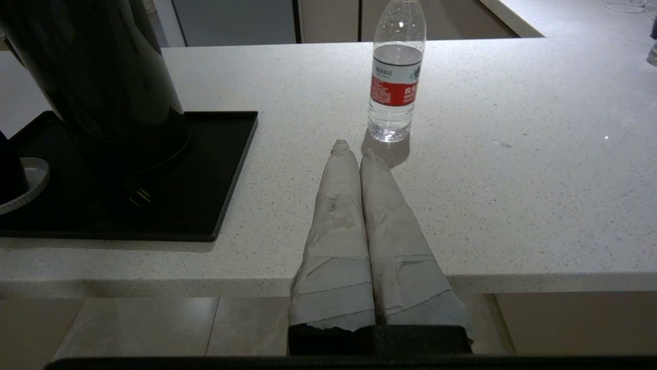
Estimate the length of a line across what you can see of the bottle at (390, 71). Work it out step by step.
Actual span ≈ 5.9 cm
Opposite edges: (372, 69), (419, 75)
Apparent span = √((419 − 372)² + (75 − 69)²) = 47 px
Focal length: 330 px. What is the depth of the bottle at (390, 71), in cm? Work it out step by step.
Depth = focal length × actual span / apparent span = 330 × 5.9 / 47 = 41.4 cm
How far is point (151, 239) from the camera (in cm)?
35.1
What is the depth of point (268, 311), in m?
1.052
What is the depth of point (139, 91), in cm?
36.6
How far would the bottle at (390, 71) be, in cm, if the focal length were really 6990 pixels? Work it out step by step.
Depth = focal length × actual span / apparent span = 6990 × 5.9 / 47 = 877.5 cm
